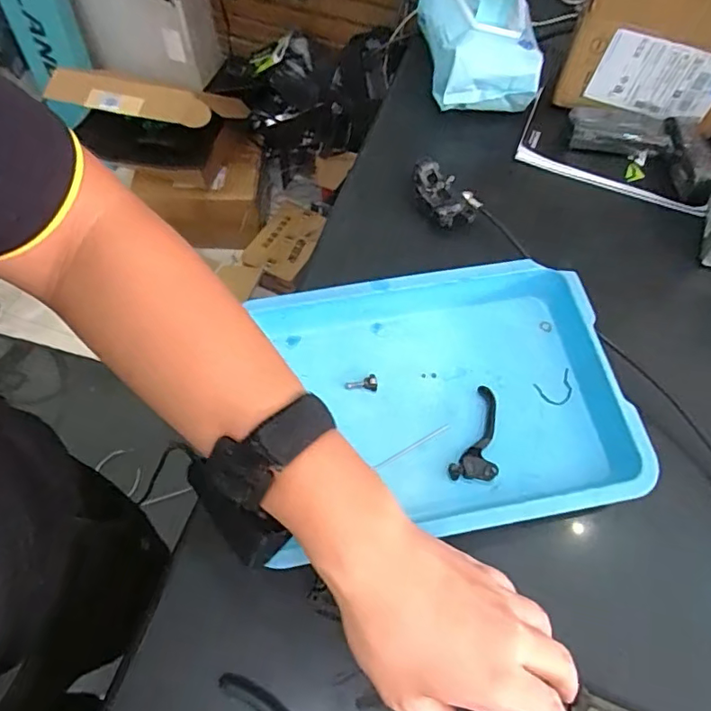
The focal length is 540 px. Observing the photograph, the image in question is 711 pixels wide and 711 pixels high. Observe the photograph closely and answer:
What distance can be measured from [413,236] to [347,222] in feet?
0.296

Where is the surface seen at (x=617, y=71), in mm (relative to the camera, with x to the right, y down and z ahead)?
(288, -312, 591)

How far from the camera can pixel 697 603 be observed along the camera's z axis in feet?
2.592

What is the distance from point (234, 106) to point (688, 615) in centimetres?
145.1

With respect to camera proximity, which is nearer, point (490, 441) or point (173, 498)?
point (490, 441)

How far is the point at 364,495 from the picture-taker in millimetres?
272

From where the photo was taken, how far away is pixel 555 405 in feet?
1.578

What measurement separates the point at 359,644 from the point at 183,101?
50.26 inches

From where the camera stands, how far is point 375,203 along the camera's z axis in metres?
0.710

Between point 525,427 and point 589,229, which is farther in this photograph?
point 589,229

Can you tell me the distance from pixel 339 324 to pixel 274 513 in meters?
0.248

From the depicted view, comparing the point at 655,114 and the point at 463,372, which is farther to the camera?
the point at 655,114

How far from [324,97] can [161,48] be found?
425 millimetres

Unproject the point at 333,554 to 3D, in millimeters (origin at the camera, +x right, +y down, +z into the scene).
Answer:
(-10, 94, 253)

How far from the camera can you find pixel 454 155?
0.664m

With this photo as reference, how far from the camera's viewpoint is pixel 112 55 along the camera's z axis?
1.450 meters

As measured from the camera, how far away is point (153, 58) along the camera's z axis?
139.7cm

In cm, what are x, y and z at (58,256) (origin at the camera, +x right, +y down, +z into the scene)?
(-14.8, -5.0, 26.9)

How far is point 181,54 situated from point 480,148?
1.081 m

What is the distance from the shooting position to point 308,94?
1.380 metres

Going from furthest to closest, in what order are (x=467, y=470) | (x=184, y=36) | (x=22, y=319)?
(x=22, y=319), (x=184, y=36), (x=467, y=470)

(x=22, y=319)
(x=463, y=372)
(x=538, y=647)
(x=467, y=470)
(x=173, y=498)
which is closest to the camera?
(x=538, y=647)

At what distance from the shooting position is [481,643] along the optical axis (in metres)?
0.260
